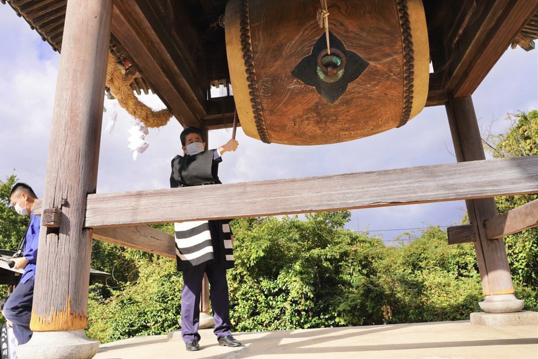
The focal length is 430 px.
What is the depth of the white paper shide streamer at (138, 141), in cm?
373.0
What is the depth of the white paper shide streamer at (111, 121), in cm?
353.1
